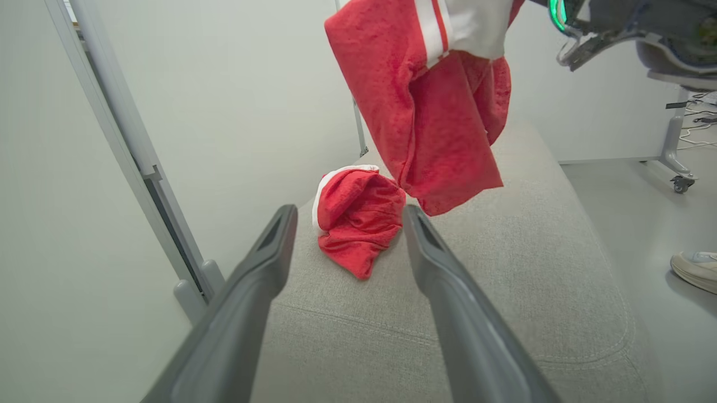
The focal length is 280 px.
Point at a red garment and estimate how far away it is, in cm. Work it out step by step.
Position in the image: (359, 202)
Edge pixels: (328, 256), (380, 174)
Size in the image = sqrt((380 - 328)**2 + (256 - 174)**2) = 97 px
Actual size ~ 13.3 cm
Depth = focal length * actual size / size in the image = 280 * 13.3 / 97 = 38.4 cm
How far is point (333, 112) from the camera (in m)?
1.285
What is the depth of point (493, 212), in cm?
40.4
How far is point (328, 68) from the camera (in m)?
1.242
